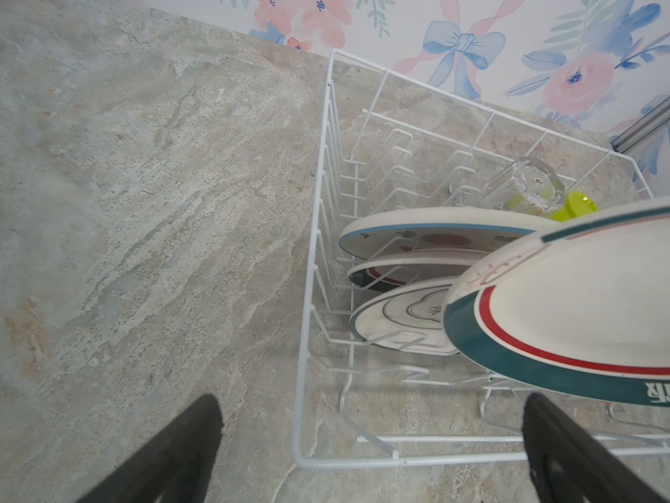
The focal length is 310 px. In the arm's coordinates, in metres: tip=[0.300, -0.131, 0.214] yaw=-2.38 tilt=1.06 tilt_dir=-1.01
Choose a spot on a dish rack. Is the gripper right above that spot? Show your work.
Dish rack: pixel (412, 150)
Spot straight below the gripper: (285, 432)
Gap right in the image ~ 0.139 m
Gap up in the image ~ 0.337 m
Image right, in the arm's axes = (cos(yaw), sin(yaw)) = (cos(-2.38), sin(-2.38)) = (-0.724, -0.690)
Image up, in the arm's axes = (-sin(yaw), cos(yaw)) = (0.690, -0.724)
Move = gap right * image right + gap up * image up = 0.139 * (-0.724, -0.690) + 0.337 * (0.690, -0.724) = (0.132, -0.340) m
Goal = tip + move = (0.300, -0.131) + (0.132, -0.340) = (0.432, -0.471) m
Length of the move = sqrt(0.132**2 + (-0.340)**2) = 0.365 m
Lined up (within 0.02 m)? 0.365 >= 0.02, so no
